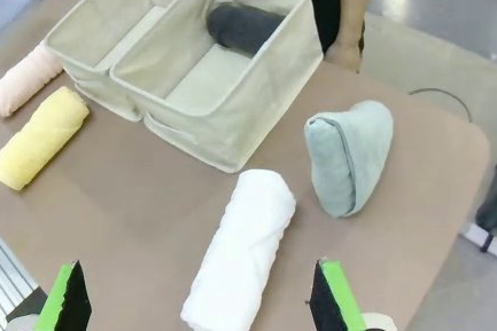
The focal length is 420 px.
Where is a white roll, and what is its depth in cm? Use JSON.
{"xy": [225, 299], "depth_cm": 46.5}
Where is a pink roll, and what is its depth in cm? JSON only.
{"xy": [31, 75], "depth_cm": 87.2}
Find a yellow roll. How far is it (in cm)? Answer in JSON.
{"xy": [61, 115], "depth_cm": 75.0}
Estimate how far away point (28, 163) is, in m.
0.738
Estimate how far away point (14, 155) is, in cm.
72.6
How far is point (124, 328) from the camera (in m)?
0.563
